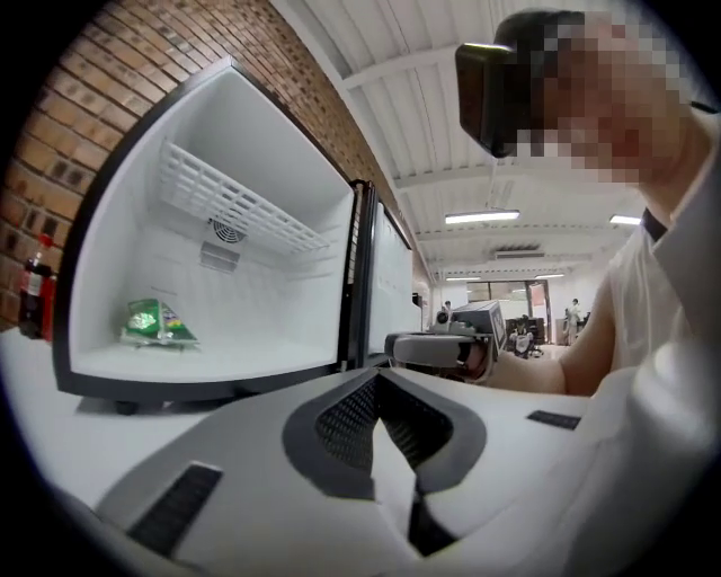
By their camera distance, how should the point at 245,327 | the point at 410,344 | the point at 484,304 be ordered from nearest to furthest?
the point at 410,344 → the point at 484,304 → the point at 245,327

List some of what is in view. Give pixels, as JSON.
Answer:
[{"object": "dark bottle", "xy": [36, 286]}, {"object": "white worktop", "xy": [45, 435]}, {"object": "brick wall", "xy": [68, 145]}, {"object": "fridge", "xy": [272, 281]}, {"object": "wire shelf", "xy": [241, 209]}]

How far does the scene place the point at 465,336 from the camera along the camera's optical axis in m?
0.190

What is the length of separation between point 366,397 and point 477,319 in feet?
0.597

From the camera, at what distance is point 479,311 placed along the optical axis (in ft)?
0.662

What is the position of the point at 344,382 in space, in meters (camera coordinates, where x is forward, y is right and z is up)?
(0.086, -0.017, -0.053)

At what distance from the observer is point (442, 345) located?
15.9cm

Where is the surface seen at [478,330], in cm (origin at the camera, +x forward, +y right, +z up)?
(19.9, 13.4, -5.7)

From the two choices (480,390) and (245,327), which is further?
(245,327)

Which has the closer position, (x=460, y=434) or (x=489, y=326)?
(x=460, y=434)

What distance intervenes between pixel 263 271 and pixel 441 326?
1.277 ft

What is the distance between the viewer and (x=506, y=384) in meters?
0.213

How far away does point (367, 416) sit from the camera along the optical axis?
87mm

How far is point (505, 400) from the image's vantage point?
0.051 metres

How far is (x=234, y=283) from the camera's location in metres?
0.303

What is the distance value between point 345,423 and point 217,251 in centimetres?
38.9

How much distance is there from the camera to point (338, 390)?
76mm

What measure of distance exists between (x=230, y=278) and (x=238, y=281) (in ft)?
0.058
